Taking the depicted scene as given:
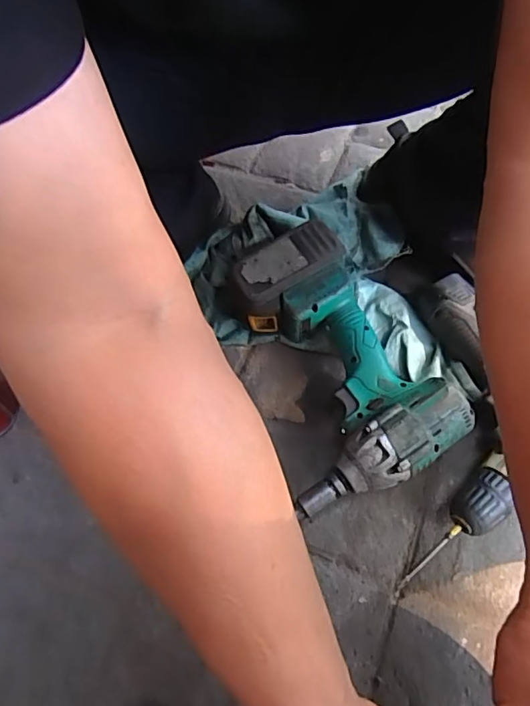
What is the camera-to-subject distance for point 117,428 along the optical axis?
0.710 feet

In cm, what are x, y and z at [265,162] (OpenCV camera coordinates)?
(0.0, -24.1, 66.5)

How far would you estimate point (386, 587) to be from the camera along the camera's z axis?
434 millimetres

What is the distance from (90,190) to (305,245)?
1.060ft

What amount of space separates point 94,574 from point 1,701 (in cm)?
10.8

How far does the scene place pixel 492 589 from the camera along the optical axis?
1.408ft

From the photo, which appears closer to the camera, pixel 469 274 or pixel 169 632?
pixel 169 632

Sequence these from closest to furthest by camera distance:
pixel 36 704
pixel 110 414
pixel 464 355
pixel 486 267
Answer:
pixel 110 414 < pixel 486 267 < pixel 36 704 < pixel 464 355

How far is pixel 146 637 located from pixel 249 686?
0.225 m

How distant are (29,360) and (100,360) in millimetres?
28

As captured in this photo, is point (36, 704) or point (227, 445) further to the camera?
point (36, 704)

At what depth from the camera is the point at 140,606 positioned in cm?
42.5

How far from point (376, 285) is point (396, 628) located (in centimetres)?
31.7

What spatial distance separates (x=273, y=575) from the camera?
0.765 ft

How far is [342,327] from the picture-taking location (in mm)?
494

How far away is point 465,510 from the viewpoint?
42.2 centimetres

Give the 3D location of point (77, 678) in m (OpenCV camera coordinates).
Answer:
(-0.145, 0.253, 0.407)

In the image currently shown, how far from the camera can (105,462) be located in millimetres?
220

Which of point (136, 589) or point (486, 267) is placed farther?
point (136, 589)

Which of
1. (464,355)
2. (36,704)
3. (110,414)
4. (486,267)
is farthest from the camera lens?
(464,355)

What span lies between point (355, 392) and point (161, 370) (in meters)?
0.269

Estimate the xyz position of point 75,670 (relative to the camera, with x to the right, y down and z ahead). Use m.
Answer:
(-0.148, 0.248, 0.409)

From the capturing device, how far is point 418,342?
0.522m
